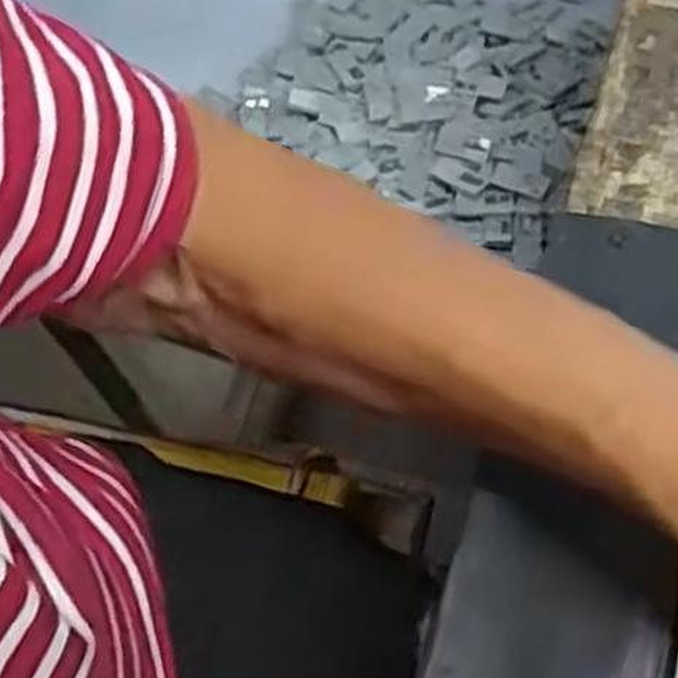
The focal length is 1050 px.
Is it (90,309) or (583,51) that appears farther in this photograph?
(583,51)

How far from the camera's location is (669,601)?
252 millimetres

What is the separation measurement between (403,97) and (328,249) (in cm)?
34.3

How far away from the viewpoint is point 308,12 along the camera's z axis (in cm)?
64.7

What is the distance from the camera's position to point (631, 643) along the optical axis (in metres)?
0.25

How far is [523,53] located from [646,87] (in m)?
0.25

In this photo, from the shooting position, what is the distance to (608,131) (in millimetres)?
350

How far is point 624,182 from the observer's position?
13.26 inches

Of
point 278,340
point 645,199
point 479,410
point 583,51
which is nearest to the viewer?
point 479,410

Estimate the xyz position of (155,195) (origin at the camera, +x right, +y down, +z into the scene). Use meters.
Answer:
(-0.042, -0.034, 0.253)

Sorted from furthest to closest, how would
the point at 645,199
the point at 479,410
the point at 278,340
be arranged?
the point at 645,199 > the point at 278,340 > the point at 479,410

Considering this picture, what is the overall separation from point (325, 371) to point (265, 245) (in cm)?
3.6

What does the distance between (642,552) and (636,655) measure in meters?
0.03

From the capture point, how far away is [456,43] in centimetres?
59.4

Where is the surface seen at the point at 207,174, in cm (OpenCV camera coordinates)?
(-3.2, -4.0, 26.4)

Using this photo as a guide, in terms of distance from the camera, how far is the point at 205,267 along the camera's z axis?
0.865ft

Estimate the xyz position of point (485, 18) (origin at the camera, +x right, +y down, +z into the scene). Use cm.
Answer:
(8.6, -18.6, 61.2)

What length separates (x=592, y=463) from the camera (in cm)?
21.6

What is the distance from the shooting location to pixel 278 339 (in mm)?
265

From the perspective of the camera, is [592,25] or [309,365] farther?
[592,25]

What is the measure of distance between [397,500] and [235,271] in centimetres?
29.7

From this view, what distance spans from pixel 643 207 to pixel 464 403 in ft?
0.42
